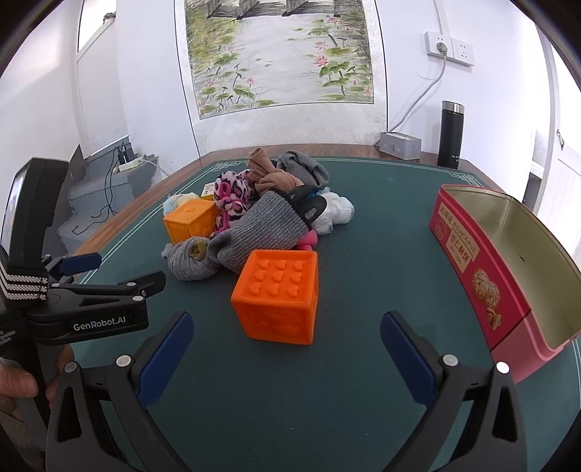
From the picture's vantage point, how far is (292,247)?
0.21 m

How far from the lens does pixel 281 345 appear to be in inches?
6.33

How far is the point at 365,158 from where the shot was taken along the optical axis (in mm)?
506

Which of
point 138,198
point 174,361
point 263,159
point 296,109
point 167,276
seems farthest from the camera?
point 296,109

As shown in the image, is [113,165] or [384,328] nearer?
[384,328]

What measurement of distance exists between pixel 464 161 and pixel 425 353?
0.79m

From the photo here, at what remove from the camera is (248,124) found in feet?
2.32

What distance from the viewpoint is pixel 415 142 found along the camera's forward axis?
484mm

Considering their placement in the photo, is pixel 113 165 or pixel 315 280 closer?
pixel 315 280

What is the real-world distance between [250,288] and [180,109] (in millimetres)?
910

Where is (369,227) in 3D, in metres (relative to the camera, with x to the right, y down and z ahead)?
(0.107, -0.026, 0.271)

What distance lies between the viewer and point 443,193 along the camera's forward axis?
214 millimetres

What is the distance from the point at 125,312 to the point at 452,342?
23.6 cm

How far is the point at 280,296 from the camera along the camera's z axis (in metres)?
0.14

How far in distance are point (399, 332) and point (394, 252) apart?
0.16 m

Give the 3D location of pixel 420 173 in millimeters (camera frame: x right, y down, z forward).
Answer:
(303, -167, 416)

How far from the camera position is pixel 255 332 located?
0.16 meters
